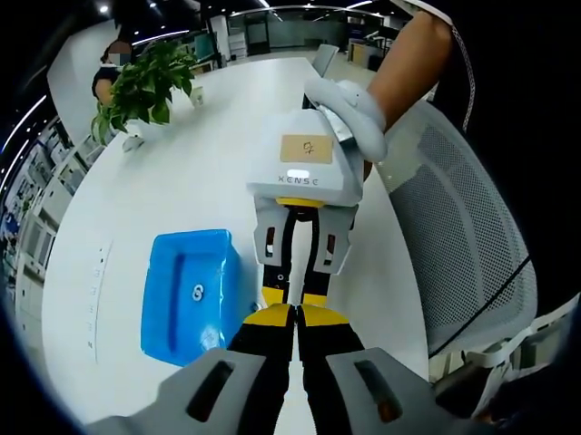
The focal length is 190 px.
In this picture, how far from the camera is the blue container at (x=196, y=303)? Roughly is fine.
22 centimetres
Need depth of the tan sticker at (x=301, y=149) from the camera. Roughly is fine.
9 centimetres
